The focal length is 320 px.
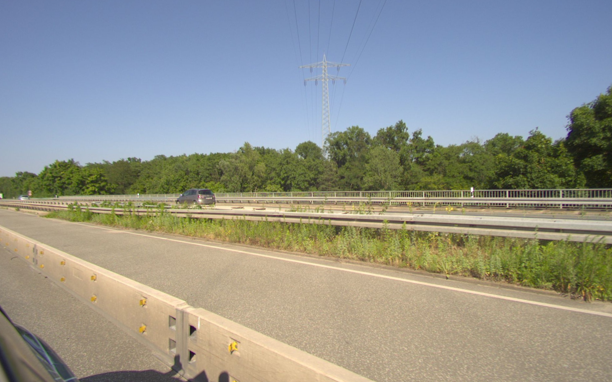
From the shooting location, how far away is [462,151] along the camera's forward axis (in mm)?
70404

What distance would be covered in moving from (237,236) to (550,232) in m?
7.48

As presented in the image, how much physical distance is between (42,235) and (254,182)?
55.3 m

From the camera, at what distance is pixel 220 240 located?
10068 millimetres

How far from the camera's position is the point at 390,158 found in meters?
65.6

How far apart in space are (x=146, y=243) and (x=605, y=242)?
11.3 m

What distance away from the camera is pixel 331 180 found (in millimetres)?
67128

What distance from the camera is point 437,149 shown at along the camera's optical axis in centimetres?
7899

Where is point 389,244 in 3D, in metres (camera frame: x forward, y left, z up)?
(7.68, -1.96, -1.23)

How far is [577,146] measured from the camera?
62.3 ft

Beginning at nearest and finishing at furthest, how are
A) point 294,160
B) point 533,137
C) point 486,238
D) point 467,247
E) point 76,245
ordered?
point 486,238 < point 467,247 < point 76,245 < point 533,137 < point 294,160

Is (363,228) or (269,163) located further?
(269,163)

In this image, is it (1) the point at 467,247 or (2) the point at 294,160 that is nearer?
(1) the point at 467,247

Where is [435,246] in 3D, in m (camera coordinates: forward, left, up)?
(6.50, -2.57, -1.06)

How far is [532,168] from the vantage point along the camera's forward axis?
19.3 m

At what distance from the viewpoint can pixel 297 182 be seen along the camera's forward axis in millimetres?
66329

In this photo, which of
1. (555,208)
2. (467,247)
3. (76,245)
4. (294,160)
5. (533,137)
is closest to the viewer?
(467,247)

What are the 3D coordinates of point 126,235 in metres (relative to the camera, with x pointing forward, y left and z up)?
(12.96, 7.24, -1.76)

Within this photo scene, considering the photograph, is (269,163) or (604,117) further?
(269,163)

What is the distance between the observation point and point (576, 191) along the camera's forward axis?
55.7ft

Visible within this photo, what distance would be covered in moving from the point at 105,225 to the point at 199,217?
23.6 ft

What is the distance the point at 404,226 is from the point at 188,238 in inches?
290

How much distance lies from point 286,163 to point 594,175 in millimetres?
55596
